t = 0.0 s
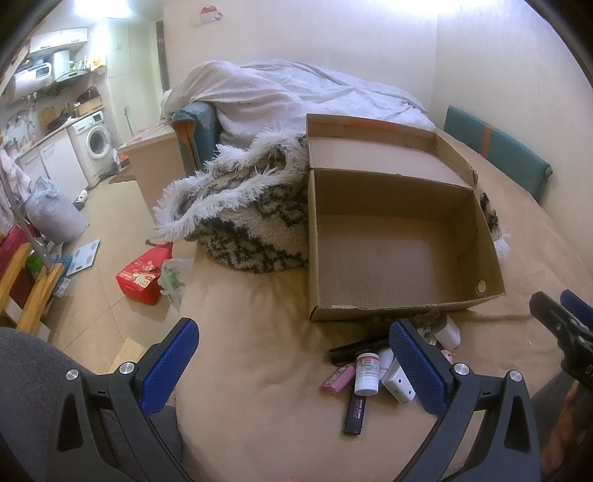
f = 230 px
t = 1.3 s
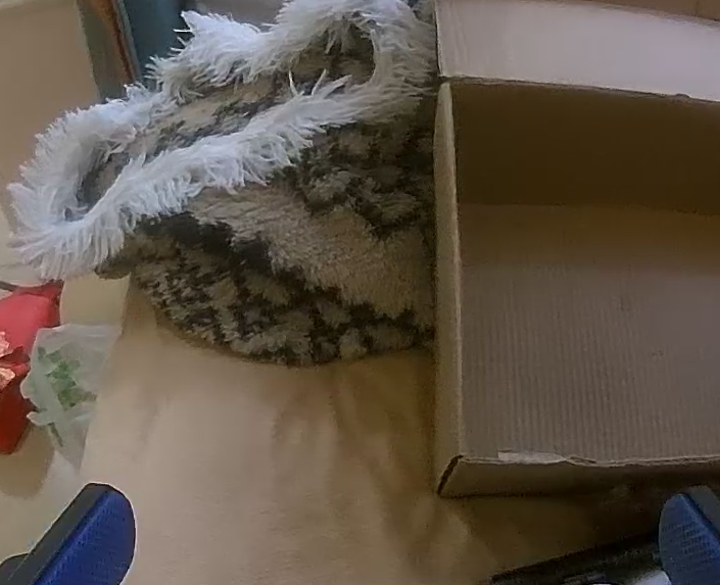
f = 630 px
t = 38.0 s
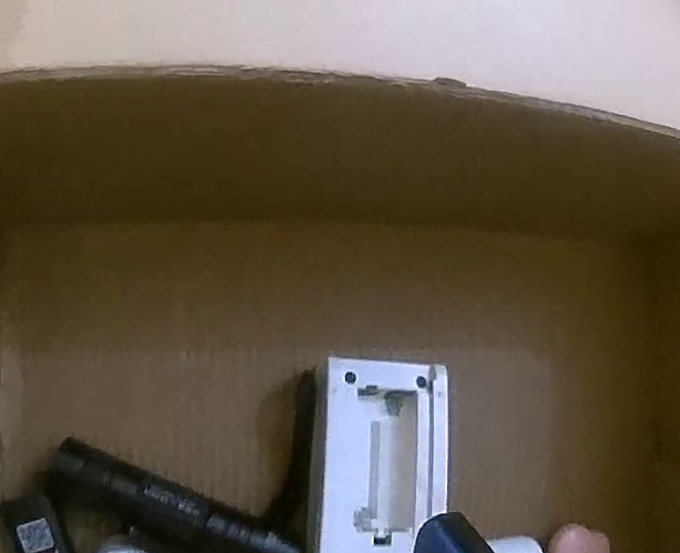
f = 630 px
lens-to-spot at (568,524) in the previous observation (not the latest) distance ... 279 mm
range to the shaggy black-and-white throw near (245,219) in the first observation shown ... 332 mm
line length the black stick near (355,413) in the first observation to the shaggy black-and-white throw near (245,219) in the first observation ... 298 mm
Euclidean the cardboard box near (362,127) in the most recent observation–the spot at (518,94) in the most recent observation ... 39 mm
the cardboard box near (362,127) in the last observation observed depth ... 150 mm
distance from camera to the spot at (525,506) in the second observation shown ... 288 mm
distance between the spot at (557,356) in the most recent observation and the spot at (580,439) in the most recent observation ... 36 mm
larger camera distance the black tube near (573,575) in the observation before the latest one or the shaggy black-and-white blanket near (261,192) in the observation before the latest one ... The shaggy black-and-white blanket
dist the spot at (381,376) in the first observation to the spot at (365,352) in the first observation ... 38 mm
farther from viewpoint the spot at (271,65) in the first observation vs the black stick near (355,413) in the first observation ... The spot at (271,65) in the first observation
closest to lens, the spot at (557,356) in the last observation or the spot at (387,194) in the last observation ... The spot at (387,194) in the last observation
